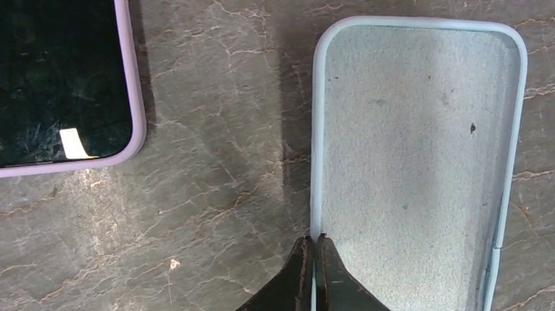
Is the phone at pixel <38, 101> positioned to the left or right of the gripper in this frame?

left

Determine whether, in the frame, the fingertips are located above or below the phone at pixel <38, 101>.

below

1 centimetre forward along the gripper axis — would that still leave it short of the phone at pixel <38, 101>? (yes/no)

yes

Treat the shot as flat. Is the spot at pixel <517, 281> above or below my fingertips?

below

